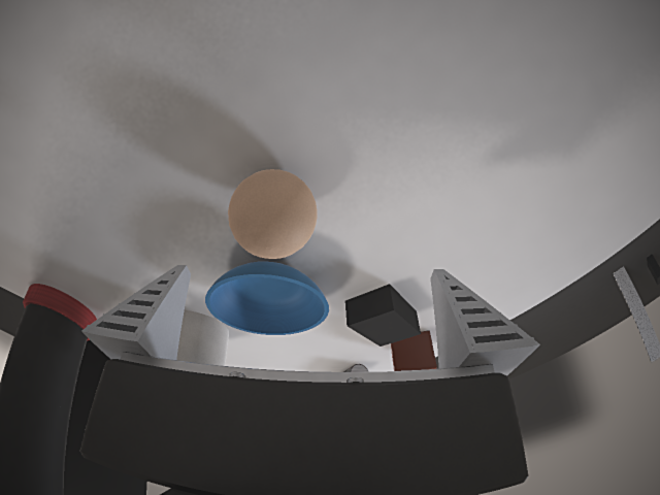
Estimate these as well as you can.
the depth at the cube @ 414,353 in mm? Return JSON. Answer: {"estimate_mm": 281}
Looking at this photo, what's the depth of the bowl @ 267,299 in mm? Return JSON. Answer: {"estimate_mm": 226}
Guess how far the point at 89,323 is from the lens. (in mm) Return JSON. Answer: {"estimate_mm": 248}
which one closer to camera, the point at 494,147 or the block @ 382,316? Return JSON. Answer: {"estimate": "point at 494,147"}
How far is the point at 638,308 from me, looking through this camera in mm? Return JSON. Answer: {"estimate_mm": 1493}
